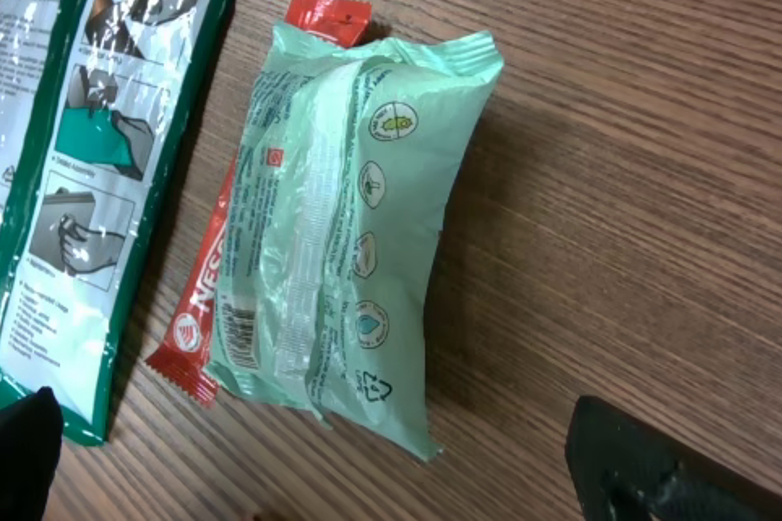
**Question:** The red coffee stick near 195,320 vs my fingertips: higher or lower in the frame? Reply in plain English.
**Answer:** The red coffee stick near 195,320 is higher in the frame.

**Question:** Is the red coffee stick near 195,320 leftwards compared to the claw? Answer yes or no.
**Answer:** yes

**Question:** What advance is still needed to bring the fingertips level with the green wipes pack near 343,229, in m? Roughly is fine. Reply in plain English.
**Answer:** The gripper's remaining advance to be level with the green wipes pack near 343,229 is 0.06 metres.

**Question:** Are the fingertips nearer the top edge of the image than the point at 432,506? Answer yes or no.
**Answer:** Yes.

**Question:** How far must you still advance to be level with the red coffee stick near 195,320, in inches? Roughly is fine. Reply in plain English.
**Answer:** Only counting the approach direction, the red coffee stick near 195,320 is forward of the fingertip plane by 4 inches.

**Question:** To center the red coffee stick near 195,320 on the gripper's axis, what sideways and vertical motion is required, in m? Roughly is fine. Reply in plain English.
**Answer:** To center the red coffee stick near 195,320 on the tool axis, the gripper moves 0.04 metres left and 0.04 metres down.

